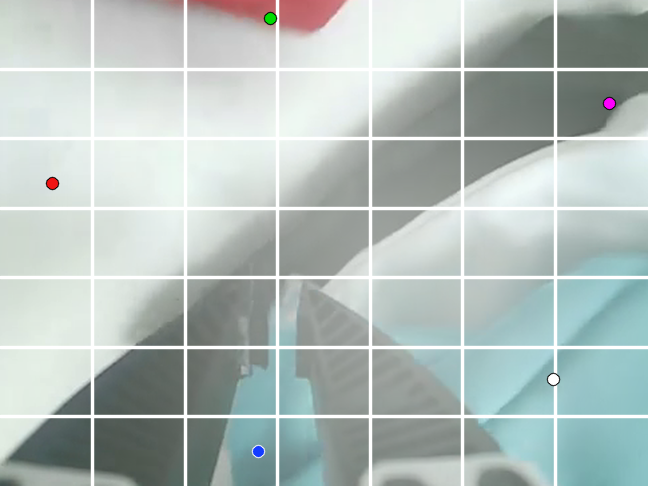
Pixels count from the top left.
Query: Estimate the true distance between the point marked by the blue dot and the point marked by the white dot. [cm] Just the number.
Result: 6.4
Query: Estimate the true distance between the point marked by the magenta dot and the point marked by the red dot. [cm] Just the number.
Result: 14.1
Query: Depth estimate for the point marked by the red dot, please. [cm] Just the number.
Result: 15.9
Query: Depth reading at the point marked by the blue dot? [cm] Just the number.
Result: 13.3
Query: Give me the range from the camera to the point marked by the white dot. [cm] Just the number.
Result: 12.5
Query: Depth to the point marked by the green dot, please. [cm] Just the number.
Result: 14.6
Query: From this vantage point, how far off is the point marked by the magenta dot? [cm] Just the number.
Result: 14.2
